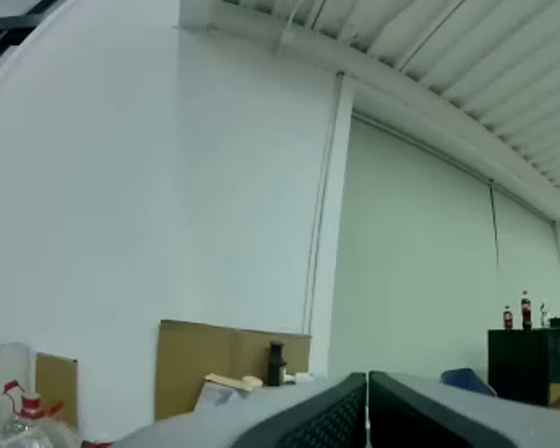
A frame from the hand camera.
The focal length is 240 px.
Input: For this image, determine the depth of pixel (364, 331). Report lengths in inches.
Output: Approximately 49.3 inches.
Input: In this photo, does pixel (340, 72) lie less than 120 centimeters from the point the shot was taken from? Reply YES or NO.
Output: NO
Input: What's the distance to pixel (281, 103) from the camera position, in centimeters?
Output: 141.5 centimeters or so.
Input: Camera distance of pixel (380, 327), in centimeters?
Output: 127.4 centimeters or so.
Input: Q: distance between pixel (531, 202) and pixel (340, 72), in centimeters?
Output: Estimated: 287.6 centimeters.
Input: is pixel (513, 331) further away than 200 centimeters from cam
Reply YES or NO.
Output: NO
